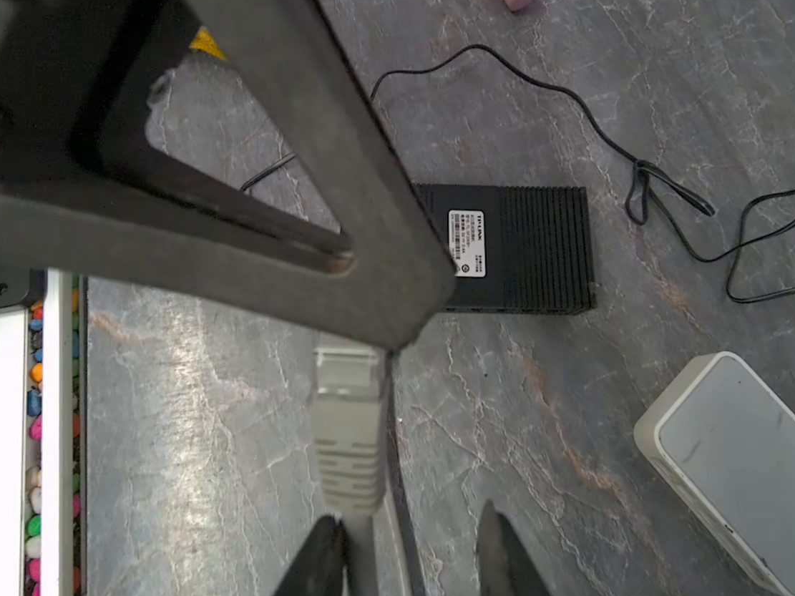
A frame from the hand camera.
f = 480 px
Question: Suppose each object is pasted where the other one was. Is the black switch at [527, 248] now to the left or right of the white switch at [758, 471]?
a: left
b: right
Answer: b

Question: If a marble started at the white switch at [758, 471] and rolled straight toward the right edge of the photo, would it cross the photo's centre line?
a: no
b: yes
Answer: a

Question: In a mirror-image copy of the picture, is the pale grey plug at [348, 434] farther right than the black switch at [527, 248]?
a: yes
b: no
Answer: a

